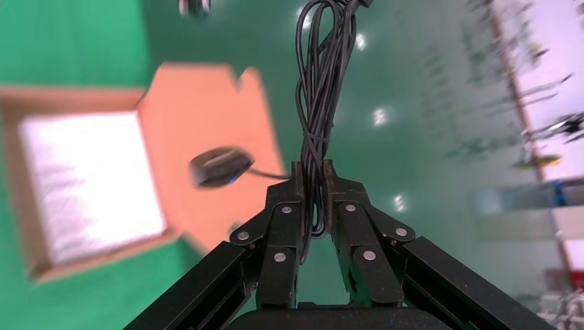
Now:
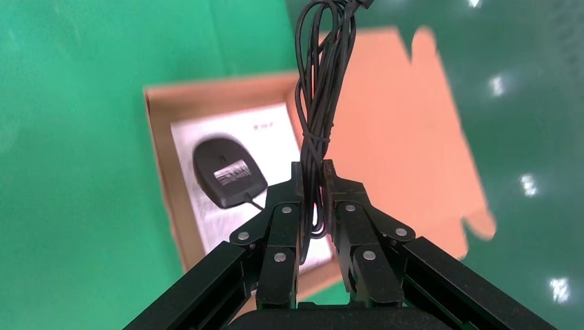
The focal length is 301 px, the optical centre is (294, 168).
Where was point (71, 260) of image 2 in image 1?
out of view
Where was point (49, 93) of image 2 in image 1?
out of view
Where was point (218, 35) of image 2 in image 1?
[78, 50]
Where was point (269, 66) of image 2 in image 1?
[124, 80]
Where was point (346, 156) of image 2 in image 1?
[180, 153]
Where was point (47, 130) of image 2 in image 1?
out of view
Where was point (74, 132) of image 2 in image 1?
out of view
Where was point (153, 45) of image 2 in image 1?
[9, 49]
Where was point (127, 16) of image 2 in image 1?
out of view
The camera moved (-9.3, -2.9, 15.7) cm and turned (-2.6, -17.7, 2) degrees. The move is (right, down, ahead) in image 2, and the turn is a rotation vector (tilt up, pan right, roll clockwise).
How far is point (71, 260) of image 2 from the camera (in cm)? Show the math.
Match in image 1: out of view, so can't triangulate
Depth: about 28.2 cm
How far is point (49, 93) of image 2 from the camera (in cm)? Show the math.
Match in image 1: out of view, so can't triangulate
Depth: about 30.2 cm
